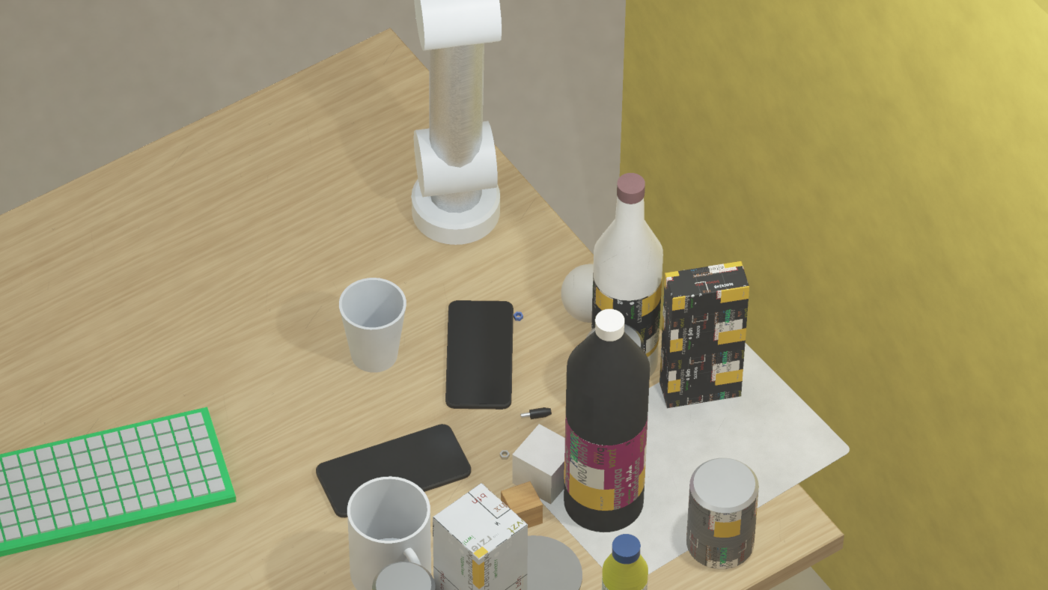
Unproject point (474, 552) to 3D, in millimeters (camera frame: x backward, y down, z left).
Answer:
(-4224, 263, 50)

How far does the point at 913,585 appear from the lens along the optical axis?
5293 mm

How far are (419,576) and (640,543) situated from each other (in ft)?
0.77

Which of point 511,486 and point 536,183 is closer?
point 511,486

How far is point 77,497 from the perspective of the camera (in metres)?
4.51

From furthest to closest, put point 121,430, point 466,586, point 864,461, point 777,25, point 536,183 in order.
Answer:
point 536,183 → point 864,461 → point 777,25 → point 121,430 → point 466,586

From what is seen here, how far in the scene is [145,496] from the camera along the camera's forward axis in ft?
14.82

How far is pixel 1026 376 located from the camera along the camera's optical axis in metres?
4.78

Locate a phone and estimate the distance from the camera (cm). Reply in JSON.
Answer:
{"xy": [397, 458], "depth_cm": 456.3}

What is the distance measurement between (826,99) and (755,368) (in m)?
0.41

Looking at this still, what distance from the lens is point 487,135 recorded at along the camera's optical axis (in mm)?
4703

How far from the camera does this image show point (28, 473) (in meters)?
4.54

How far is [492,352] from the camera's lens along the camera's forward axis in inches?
183.48

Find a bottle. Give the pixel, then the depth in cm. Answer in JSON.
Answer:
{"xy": [625, 565], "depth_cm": 433.0}

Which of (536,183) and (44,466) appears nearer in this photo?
(44,466)

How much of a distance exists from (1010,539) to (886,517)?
301 millimetres

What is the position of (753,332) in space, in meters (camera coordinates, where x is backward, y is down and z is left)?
(-5.372, 0.048, -0.298)

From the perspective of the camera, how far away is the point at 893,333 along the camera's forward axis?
502.4cm

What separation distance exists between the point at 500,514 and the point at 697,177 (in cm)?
114.7
